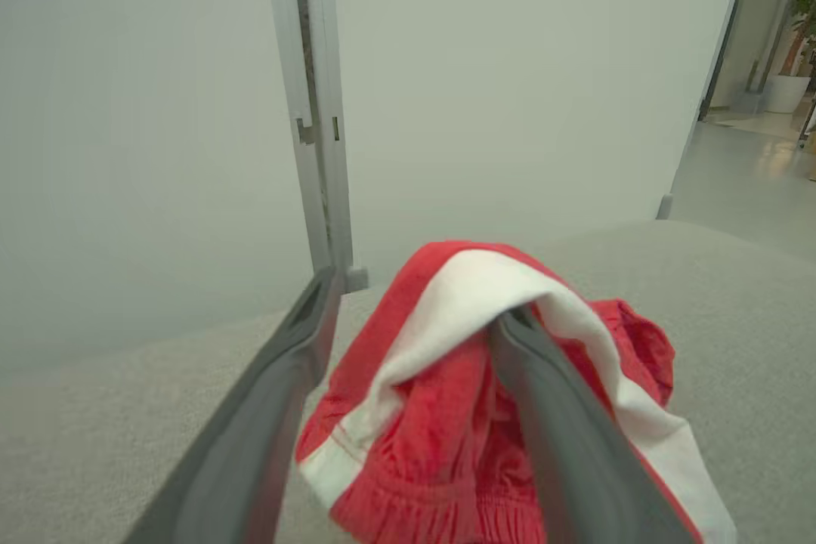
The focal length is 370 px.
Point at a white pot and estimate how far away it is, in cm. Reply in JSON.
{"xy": [785, 93], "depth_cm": 344.5}
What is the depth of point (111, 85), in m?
0.418
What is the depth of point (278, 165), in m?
0.541
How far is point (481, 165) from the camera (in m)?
0.700
